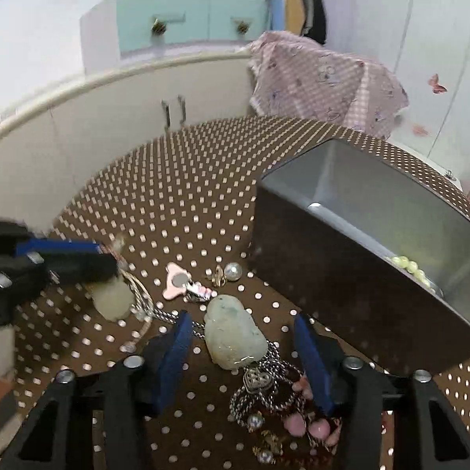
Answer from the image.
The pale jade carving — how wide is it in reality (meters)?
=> 0.028
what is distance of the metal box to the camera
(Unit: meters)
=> 0.088
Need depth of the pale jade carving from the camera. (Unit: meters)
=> 0.120
